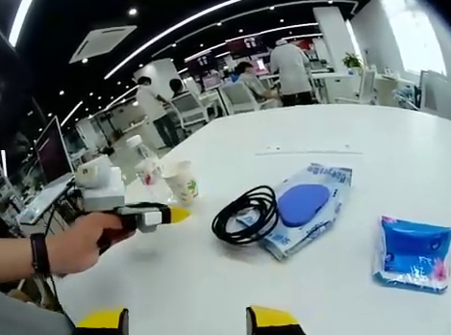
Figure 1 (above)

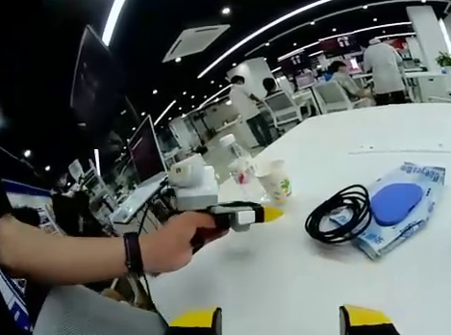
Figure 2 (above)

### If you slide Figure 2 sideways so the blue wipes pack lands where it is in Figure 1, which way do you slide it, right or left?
left

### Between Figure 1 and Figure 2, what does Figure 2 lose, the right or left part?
right

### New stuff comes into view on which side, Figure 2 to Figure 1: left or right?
right

